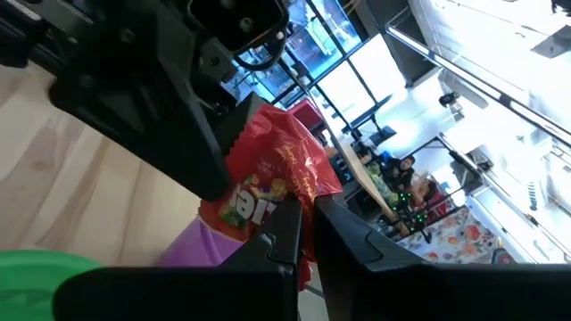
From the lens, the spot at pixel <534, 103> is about 2.9 metres away.
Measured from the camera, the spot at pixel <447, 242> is 3.6 metres away.
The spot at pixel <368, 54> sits 4.7 metres from the camera.
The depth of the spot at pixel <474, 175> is 3.8 metres.
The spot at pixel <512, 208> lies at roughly 3.7 metres from the camera.
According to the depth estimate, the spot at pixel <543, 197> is 3.7 metres from the camera.
